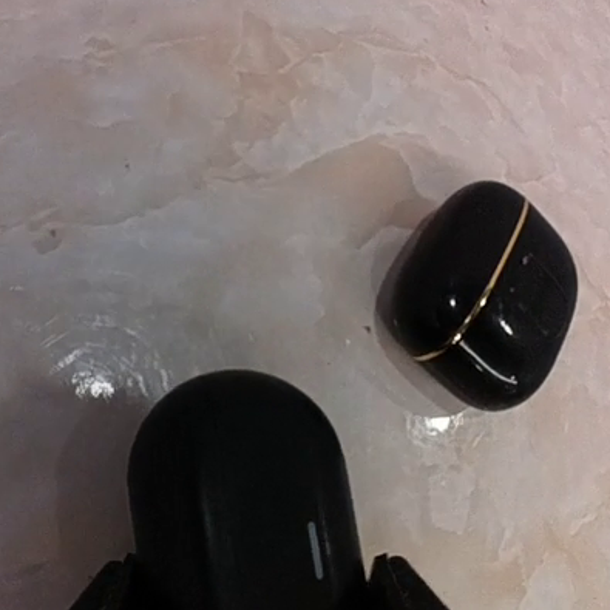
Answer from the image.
### What distance lies between the smooth black charging case seen at x=244, y=522 and the tips of the gripper? (in centimetres)
approx. 2.4cm

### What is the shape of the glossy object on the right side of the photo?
A rounded square

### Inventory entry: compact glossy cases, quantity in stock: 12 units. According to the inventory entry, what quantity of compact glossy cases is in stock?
The inventory entry lists 12 units in stock.

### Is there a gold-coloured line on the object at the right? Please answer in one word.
Yes

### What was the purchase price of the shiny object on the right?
The purchase price cannot be determined from the photo.

